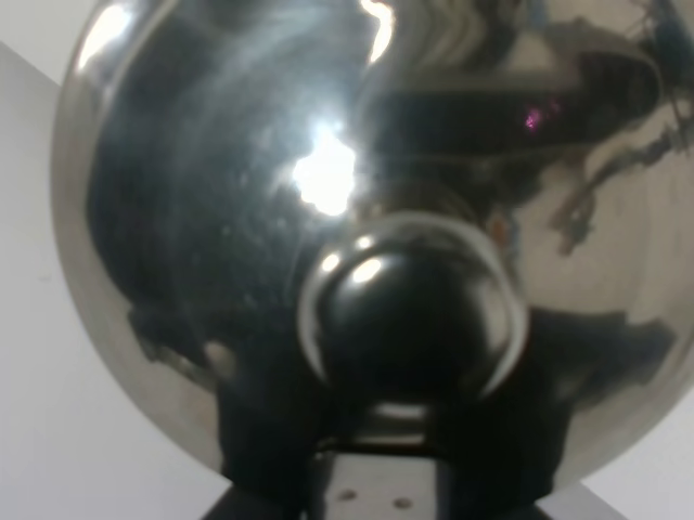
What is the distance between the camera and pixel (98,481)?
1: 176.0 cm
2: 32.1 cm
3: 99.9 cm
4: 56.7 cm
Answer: 2
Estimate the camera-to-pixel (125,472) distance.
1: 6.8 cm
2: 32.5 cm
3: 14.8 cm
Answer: 2
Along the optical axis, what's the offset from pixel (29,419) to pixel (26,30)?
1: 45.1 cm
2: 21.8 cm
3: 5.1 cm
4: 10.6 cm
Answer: 3
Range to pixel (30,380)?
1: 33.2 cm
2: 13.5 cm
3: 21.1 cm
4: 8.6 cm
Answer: 1
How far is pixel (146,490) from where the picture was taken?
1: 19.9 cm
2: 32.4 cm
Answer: 2
